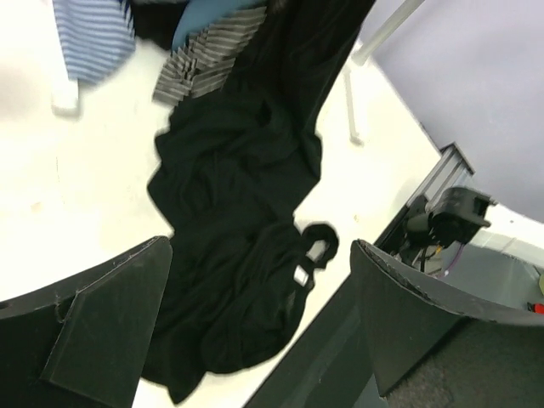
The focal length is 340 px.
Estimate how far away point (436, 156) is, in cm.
76.9
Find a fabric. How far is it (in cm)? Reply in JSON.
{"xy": [95, 29], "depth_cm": 42.7}
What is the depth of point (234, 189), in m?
0.482
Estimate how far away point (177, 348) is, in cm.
36.4
